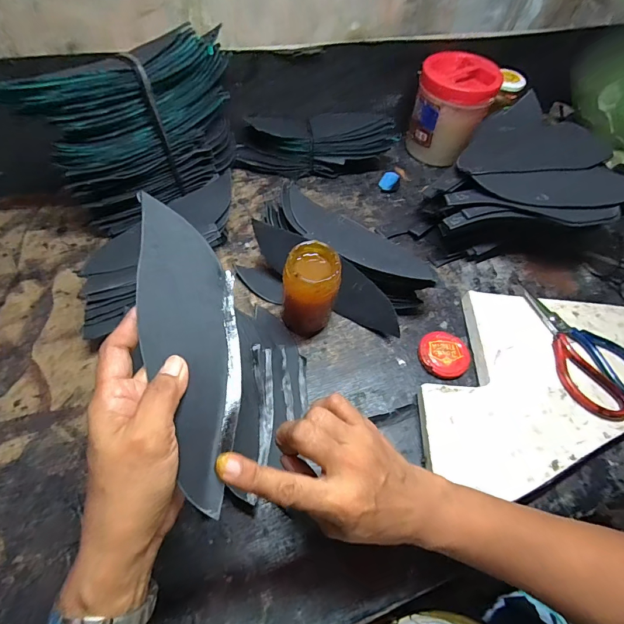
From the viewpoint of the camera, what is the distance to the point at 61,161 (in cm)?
41.6

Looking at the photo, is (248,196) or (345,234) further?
(248,196)

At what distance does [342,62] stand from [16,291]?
546 mm

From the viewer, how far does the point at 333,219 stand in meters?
0.49

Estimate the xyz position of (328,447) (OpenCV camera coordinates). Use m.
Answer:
(0.011, 0.087, 0.242)

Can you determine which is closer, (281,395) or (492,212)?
(281,395)

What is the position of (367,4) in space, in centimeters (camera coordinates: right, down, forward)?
(8.0, -44.7, 54.5)

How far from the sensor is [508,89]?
25.00 inches

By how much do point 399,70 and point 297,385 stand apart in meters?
0.55

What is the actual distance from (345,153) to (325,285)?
321 mm

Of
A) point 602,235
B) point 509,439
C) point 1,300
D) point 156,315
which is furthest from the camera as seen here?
point 602,235

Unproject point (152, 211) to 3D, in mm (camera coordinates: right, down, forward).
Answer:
(-118, -75, 279)

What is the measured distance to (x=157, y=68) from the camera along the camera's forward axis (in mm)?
421

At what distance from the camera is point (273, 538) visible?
33.7cm

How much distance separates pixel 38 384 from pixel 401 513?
1.251 ft

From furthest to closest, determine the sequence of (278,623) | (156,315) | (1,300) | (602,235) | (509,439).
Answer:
(602,235) → (1,300) → (509,439) → (278,623) → (156,315)

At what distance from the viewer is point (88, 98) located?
1.294 ft

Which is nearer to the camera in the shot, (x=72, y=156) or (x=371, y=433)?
(x=371, y=433)

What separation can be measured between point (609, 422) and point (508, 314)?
0.499ft

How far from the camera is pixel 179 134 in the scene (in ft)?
1.58

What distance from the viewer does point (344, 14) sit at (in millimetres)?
547

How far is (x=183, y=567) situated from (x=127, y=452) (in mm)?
183

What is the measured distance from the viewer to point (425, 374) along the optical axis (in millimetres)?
441
